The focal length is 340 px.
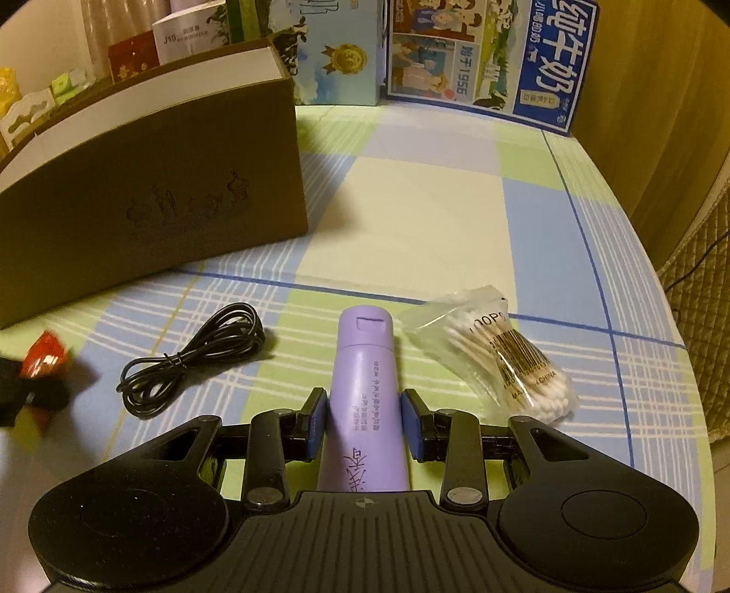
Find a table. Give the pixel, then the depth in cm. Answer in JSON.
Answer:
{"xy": [433, 205], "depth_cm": 26.6}

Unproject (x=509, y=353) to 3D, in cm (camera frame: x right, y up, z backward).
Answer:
(7.0, -1.9, -15.3)

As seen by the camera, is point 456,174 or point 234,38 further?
point 234,38

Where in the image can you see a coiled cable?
(195, 356)

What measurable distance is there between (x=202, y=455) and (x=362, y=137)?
361 millimetres

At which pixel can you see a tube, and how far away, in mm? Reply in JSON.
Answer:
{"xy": [365, 392], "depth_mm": 128}

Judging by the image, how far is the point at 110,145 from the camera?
0.445 feet

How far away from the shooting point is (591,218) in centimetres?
26.8

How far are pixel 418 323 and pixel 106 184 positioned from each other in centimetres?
21.1

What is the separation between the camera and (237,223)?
0.215m

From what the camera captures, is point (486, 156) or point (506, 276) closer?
point (506, 276)

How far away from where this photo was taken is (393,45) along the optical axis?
1.171 feet

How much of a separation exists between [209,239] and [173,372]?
9.9 cm

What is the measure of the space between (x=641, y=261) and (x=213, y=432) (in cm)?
34.5

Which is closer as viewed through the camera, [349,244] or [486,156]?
[349,244]

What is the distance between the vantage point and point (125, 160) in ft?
0.482

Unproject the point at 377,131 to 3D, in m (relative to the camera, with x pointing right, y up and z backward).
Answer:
(0.015, 0.212, -0.355)

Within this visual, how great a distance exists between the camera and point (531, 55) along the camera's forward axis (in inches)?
12.29

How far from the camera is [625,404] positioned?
0.525 ft

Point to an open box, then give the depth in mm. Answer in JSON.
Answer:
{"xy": [150, 205], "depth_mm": 178}

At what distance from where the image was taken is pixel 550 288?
21.5 centimetres
